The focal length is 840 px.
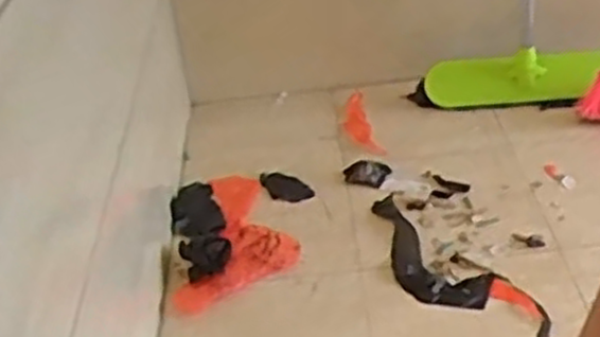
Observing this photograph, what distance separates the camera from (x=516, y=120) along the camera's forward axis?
1557 mm

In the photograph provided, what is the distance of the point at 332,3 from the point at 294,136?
0.260 m

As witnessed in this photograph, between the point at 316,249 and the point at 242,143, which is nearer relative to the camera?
the point at 316,249

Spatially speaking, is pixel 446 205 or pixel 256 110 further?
pixel 256 110

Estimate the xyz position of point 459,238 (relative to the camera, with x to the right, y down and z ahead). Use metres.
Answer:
(0.242, 0.107, 1.278)

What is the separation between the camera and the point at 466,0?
66.49 inches

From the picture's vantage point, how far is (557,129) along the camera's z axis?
4.894ft

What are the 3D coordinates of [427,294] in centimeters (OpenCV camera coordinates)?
(17.9, 17.6, 117.6)

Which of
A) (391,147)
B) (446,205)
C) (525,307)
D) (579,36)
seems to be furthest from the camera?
(579,36)

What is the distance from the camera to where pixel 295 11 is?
156.9 cm

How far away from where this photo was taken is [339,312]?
45.98 inches

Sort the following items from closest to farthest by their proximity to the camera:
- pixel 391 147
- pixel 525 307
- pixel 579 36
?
pixel 525 307
pixel 391 147
pixel 579 36

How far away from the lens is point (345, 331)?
113.7cm

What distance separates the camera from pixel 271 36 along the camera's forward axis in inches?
61.89

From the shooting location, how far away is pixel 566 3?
1.632 m

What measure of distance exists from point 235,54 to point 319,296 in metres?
0.548

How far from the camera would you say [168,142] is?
1484mm

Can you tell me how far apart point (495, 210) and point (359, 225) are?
0.218m

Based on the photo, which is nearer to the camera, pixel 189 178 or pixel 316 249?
pixel 316 249

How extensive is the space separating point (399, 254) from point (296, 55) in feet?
1.712

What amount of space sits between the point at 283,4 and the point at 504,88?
1.449 ft

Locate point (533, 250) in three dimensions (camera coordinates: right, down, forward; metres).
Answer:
(0.346, 0.122, 1.248)

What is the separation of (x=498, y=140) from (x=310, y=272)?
0.488 m
